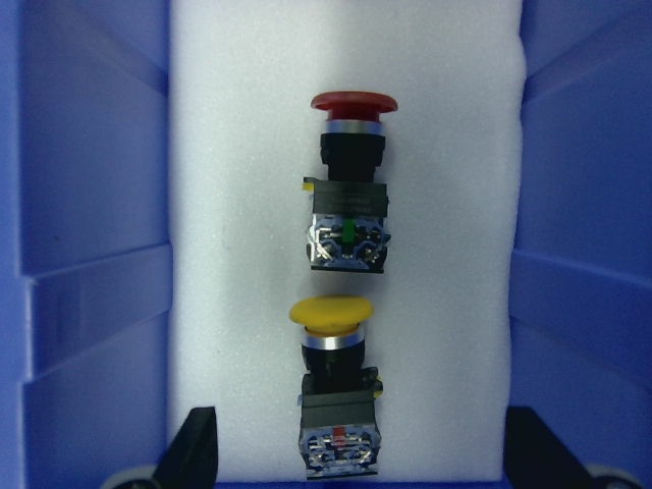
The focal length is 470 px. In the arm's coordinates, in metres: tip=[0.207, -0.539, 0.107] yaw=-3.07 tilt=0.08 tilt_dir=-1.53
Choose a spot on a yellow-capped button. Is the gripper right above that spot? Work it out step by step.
Yellow-capped button: pixel (331, 387)
Where the gripper would land: (357, 370)
Gap right in the image ≈ -0.012 m
Gap up in the image ≈ -0.007 m
Image right, in the arm's axes = (cos(yaw), sin(yaw)) = (cos(-3.07), sin(-3.07)) = (-0.997, -0.072)
Image up, in the arm's axes = (-sin(yaw), cos(yaw)) = (0.072, -0.997)
Move = gap right × image right + gap up × image up = -0.012 × (-0.997, -0.072) + (-0.007) × (0.072, -0.997) = (0.011, 0.008) m
Goal = tip + move = (0.207, -0.539) + (0.011, 0.008) = (0.218, -0.531) m
Distance to move = √(0.011² + 0.008²) = 0.014 m
Lined up (within 0.02 m)? 0.014 < 0.02, so yes
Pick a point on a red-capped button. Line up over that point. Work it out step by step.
Red-capped button: pixel (352, 204)
Where the gripper would land: (357, 370)
Gap right in the image ≈ -0.001 m
Gap up in the image ≈ 0.074 m
Image right, in the arm's axes = (cos(yaw), sin(yaw)) = (cos(-3.07), sin(-3.07)) = (-0.997, -0.072)
Image up, in the arm's axes = (-sin(yaw), cos(yaw)) = (0.072, -0.997)
Move = gap right × image right + gap up × image up = -0.001 × (-0.997, -0.072) + 0.074 × (0.072, -0.997) = (0.006, -0.074) m
Goal = tip + move = (0.207, -0.539) + (0.006, -0.074) = (0.213, -0.613) m
Distance to move = √(0.006² + (-0.074)²) = 0.074 m
Lined up before moving (within 0.02 m)? 0.074 ≥ 0.02, so no
